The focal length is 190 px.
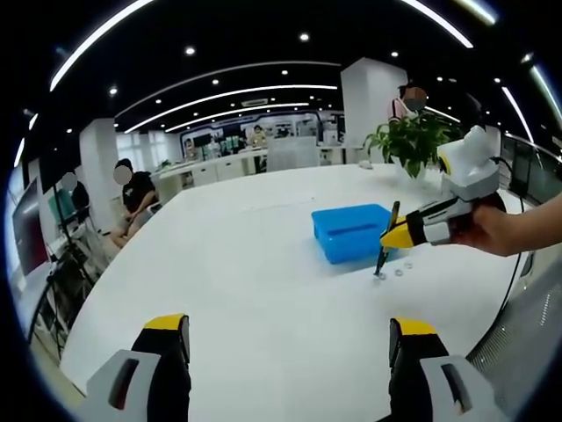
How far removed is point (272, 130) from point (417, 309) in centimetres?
514.4

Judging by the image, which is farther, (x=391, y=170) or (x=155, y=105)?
(x=155, y=105)

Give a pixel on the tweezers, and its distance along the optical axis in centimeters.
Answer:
(384, 251), 23.9 centimeters

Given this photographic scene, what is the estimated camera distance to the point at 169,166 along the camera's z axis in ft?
12.674

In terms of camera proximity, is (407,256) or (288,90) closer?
(407,256)

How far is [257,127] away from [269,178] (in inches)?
170.15

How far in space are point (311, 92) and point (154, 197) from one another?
465.5cm

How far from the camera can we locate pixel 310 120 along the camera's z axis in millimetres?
4472

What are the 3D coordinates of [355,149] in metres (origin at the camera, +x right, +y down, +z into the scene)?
(1.075, -1.280, 2.710)

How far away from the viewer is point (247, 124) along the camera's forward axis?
4.403 metres

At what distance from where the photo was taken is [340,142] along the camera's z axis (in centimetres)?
306.0

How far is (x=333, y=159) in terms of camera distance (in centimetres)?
345.8

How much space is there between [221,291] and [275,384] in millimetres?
182

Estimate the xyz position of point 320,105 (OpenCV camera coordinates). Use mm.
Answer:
(850, -3388, 4326)

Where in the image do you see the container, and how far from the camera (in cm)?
(356, 230), 40.8 cm

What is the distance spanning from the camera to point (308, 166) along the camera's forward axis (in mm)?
1559

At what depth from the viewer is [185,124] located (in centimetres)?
413.0

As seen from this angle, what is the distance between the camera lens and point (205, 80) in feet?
8.547

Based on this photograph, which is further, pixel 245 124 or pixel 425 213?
pixel 245 124
